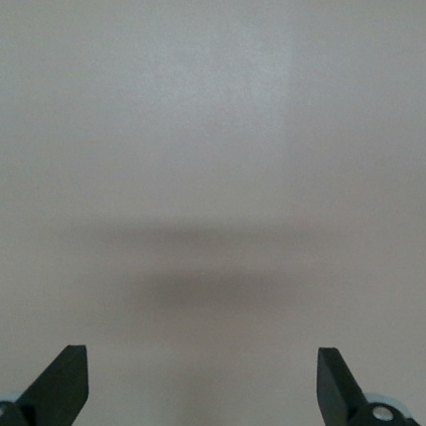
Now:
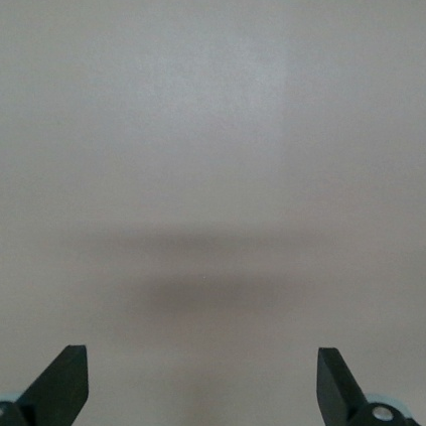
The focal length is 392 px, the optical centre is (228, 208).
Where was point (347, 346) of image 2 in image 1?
[348, 346]
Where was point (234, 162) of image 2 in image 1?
[235, 155]
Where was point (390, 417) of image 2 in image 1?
on the gripper
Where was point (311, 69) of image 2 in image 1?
[317, 60]
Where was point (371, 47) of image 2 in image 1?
[379, 38]
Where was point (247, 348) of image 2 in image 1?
[245, 346]
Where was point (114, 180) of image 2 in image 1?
[111, 172]
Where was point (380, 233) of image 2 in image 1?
[384, 230]
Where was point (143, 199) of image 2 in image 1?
[141, 192]
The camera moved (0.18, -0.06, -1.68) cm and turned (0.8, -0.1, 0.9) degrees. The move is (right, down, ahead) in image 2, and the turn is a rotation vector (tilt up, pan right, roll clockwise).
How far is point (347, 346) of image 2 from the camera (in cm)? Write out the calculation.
Match in image 1: (348, 346)
Lens distortion: small
Corrected for the turn = (348, 346) rotated by (-0.8, 0.1, -0.9) degrees = (352, 350)
Parallax in x = 352 - 347 = 5 px, too small to triangulate
Depth ≈ 61.6 cm
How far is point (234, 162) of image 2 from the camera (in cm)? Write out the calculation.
Match in image 1: (235, 155)
Lens distortion: small
Corrected for the turn = (235, 155) rotated by (-0.8, 0.1, -0.9) degrees = (235, 160)
Parallax in y = 160 - 162 = -2 px, too small to triangulate
Depth ≈ 56.6 cm
